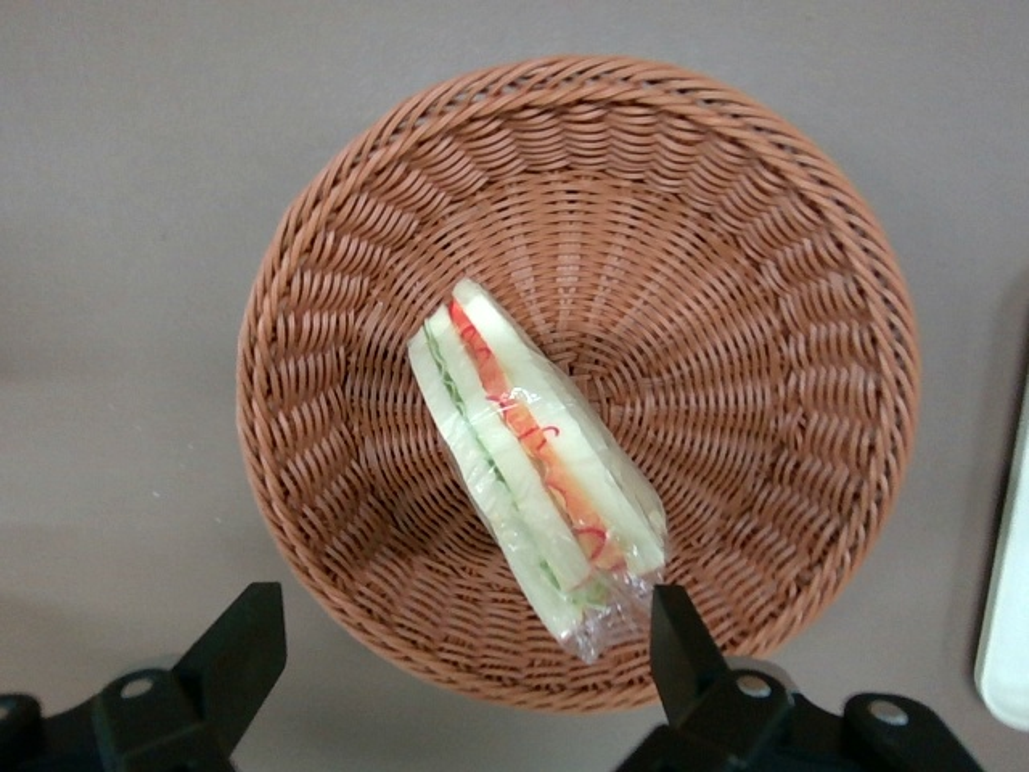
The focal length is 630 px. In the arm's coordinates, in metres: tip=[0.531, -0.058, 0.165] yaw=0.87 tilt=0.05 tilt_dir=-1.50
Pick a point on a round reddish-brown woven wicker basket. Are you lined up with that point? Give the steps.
Round reddish-brown woven wicker basket: pixel (669, 240)
Where the gripper would land: (492, 498)
Offset right in the image: about 0.078 m
Offset up in the image: about 0.096 m
Image right, in the arm's axes = (cos(yaw), sin(yaw)) = (cos(0.87), sin(0.87)) = (0.645, 0.764)
Image up, in the arm's axes = (-sin(yaw), cos(yaw)) = (-0.764, 0.645)
Move = offset right * image right + offset up * image up = 0.078 * (0.645, 0.764) + 0.096 * (-0.764, 0.645) = (-0.023, 0.122) m
Target = tip + move = (0.531, -0.058) + (-0.023, 0.122) = (0.508, 0.064) m
Distance to move = sqrt((-0.023)^2 + 0.122^2) = 0.124 m
Lined up (within 0.02 m)? 0.124 >= 0.02, so no
